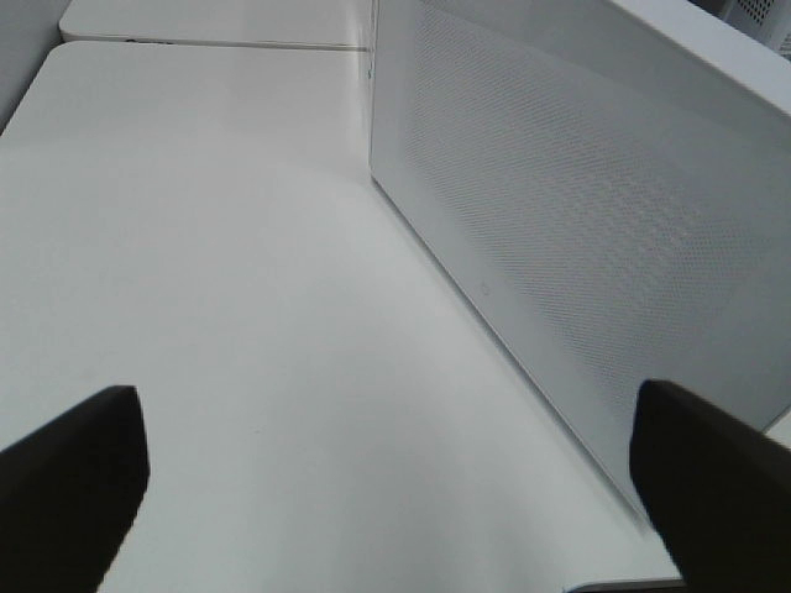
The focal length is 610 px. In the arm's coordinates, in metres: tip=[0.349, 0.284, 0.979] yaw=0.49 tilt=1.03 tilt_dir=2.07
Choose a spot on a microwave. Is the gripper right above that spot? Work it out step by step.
Microwave: pixel (595, 221)
Spot straight below the gripper: below the picture
Error right in the picture ~ 0.103 m
Error up in the picture ~ 0.159 m
Picture right, in the arm's axes = (cos(yaw), sin(yaw)) = (cos(0.49), sin(0.49)) = (0.882, 0.471)
Picture up, in the arm's axes = (-sin(yaw), cos(yaw)) = (-0.471, 0.882)
Move = error right * picture right + error up * picture up = 0.103 * (0.882, 0.471) + 0.159 * (-0.471, 0.882) = (0.016, 0.189) m
Goal = tip + move = (0.349, 0.284) + (0.016, 0.189) = (0.365, 0.473) m
Distance to move = sqrt(0.016**2 + 0.189**2) = 0.190 m
Lined up (within 0.02 m)? 0.190 >= 0.02, so no
